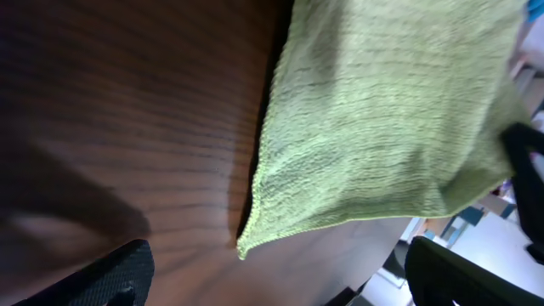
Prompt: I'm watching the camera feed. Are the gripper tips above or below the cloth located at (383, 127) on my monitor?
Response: Below.

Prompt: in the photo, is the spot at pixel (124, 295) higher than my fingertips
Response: No.

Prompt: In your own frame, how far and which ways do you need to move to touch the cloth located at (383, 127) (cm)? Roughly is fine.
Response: Right 8 centimetres / up 0 centimetres / forward 11 centimetres.

